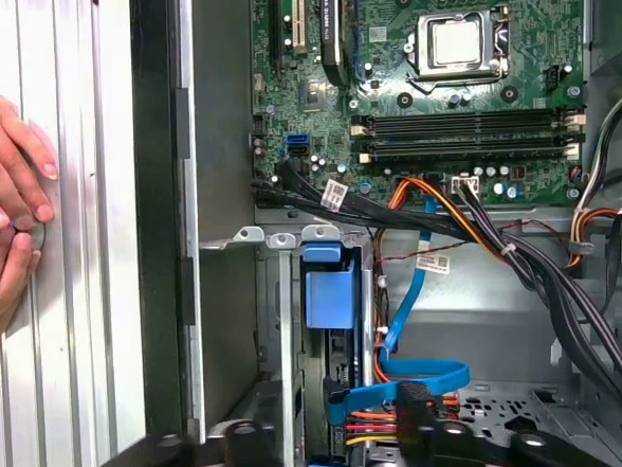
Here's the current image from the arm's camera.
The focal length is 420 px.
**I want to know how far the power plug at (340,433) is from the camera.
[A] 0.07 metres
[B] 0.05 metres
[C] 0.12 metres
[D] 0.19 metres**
[D]

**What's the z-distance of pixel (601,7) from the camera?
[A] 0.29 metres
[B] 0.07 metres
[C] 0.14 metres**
[A]

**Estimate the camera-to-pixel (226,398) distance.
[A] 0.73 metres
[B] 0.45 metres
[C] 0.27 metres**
[C]

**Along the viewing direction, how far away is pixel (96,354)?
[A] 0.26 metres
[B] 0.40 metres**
[B]

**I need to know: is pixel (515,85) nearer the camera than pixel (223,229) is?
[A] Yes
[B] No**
[B]

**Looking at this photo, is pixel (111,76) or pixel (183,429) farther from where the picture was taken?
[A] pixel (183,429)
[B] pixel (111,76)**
[B]

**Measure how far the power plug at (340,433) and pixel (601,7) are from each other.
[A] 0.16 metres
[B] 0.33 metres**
[B]

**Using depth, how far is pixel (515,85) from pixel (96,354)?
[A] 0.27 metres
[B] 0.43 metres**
[B]

